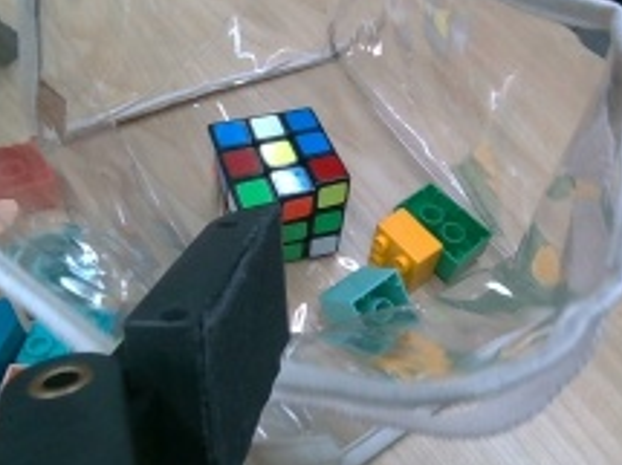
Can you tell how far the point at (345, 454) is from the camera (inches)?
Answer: 11.1
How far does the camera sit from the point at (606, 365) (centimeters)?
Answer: 32.0
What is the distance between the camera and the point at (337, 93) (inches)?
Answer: 16.7
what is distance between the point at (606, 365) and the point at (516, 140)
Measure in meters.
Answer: 0.163
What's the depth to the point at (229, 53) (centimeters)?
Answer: 43.7
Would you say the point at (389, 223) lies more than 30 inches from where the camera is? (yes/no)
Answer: No.
